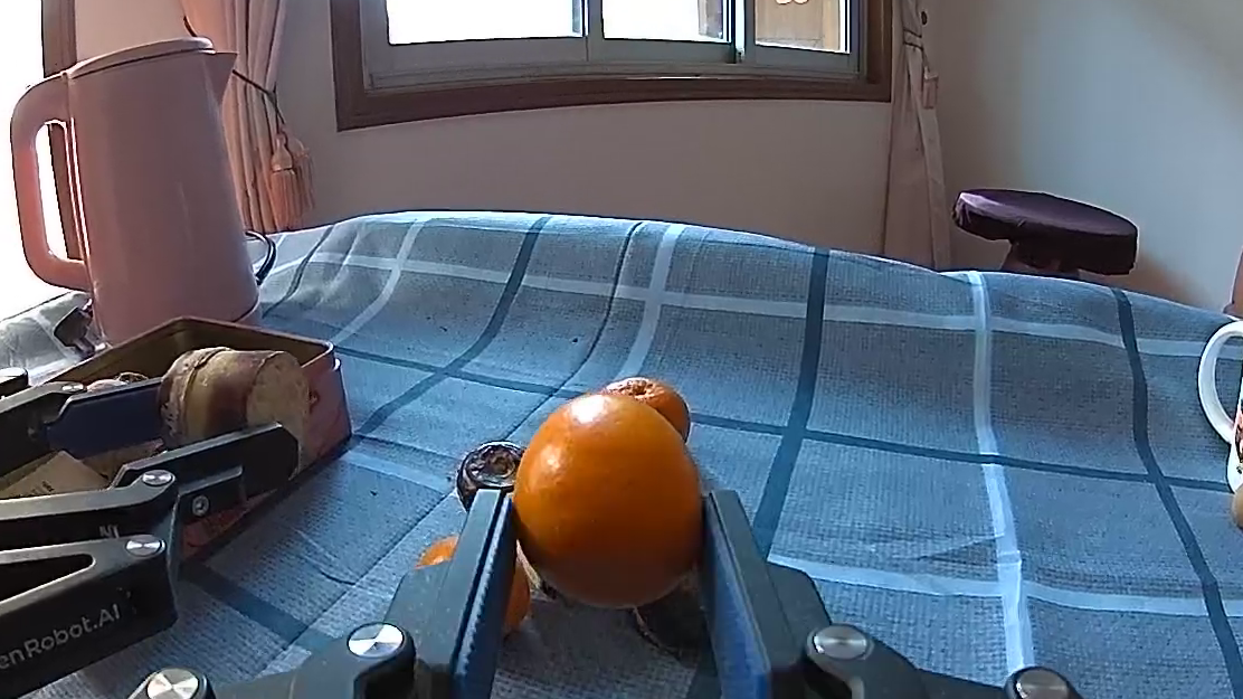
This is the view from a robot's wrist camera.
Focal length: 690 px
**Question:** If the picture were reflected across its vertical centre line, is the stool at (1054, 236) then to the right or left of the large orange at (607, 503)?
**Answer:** left

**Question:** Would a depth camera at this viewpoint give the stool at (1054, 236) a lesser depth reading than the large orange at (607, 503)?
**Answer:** no

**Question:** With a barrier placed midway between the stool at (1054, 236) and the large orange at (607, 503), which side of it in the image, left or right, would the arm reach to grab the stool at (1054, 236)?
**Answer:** right

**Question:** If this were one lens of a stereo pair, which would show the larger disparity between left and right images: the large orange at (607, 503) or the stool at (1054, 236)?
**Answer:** the large orange

